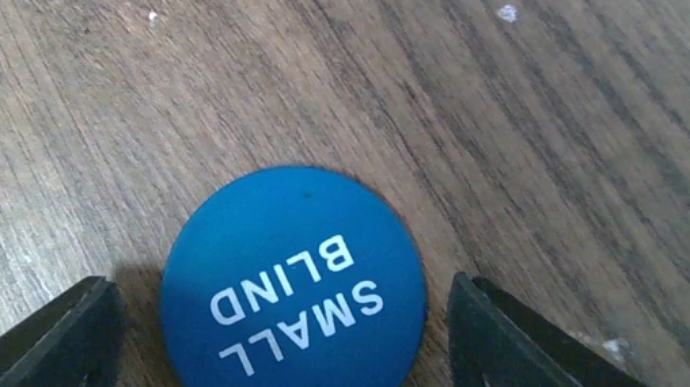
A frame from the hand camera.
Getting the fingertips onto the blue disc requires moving 2 mm right, 3 mm up and 3 mm forward.
